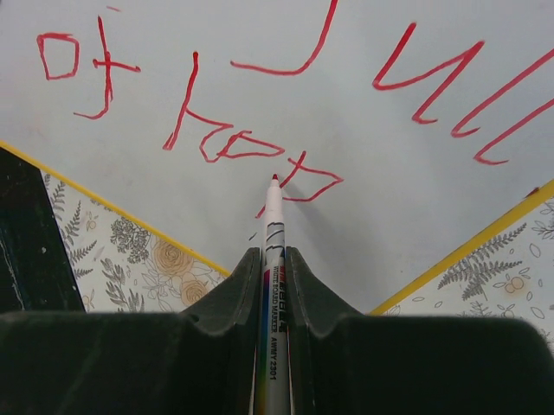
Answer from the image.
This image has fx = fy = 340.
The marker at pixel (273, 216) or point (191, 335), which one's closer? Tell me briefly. point (191, 335)
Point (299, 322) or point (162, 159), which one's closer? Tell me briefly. point (299, 322)
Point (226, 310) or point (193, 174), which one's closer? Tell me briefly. point (226, 310)
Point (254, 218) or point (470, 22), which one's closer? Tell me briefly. point (470, 22)
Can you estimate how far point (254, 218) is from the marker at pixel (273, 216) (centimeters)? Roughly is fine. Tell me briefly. 6 centimeters
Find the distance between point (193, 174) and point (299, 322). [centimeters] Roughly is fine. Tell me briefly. About 15 centimeters.
